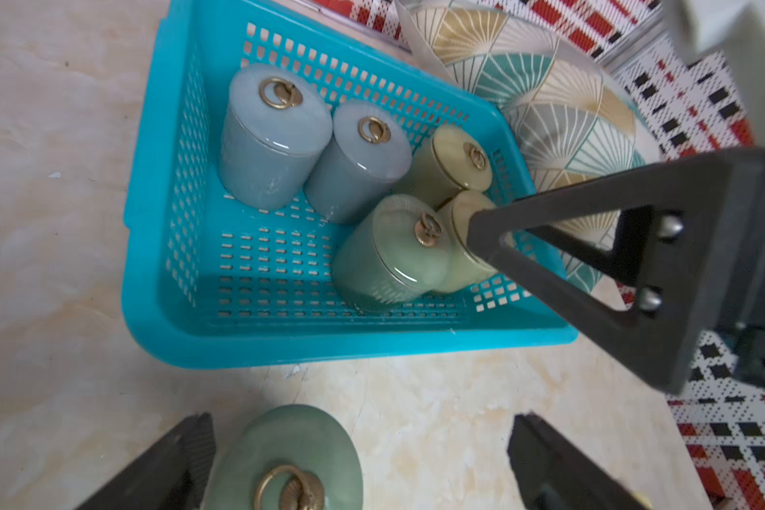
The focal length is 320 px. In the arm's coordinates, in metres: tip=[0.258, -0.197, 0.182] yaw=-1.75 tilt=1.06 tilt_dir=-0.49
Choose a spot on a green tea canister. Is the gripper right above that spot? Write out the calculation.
Green tea canister: at (284, 473)
Going straight down, the gripper lands at: (276, 437)
Error right in the picture ≈ 0.006 m
Error up in the picture ≈ -0.014 m
Picture right, in the arm's axes = (cos(yaw), sin(yaw)) = (cos(-1.75), sin(-1.75)) = (-0.178, -0.984)
Picture up, in the arm's axes = (-sin(yaw), cos(yaw)) = (0.984, -0.178)
Move = error right × picture right + error up × picture up = 0.006 × (-0.178, -0.984) + (-0.014) × (0.984, -0.178) = (-0.015, -0.003) m
Target = tip + move = (0.258, -0.197) + (-0.015, -0.003) = (0.243, -0.200) m
Length of the move = √((-0.015)² + (-0.003)²) = 0.015 m
Lined up (within 0.02 m)? 0.015 < 0.02, so yes
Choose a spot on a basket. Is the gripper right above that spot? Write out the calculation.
Basket: at (343, 350)
Going straight down, the gripper lands at: (276, 437)
Error right in the picture ≈ 0.028 m
Error up in the picture ≈ 0.039 m
Picture right, in the arm's axes = (cos(yaw), sin(yaw)) = (cos(-1.75), sin(-1.75)) = (-0.178, -0.984)
Picture up, in the arm's axes = (-sin(yaw), cos(yaw)) = (0.984, -0.178)
Move = error right × picture right + error up × picture up = 0.028 × (-0.178, -0.984) + 0.039 × (0.984, -0.178) = (0.033, -0.034) m
Target = tip + move = (0.258, -0.197) + (0.033, -0.034) = (0.291, -0.231) m
Length of the move = √(0.033² + (-0.034)²) = 0.047 m
Lined up (within 0.02 m)? 0.047 ≥ 0.02, so no
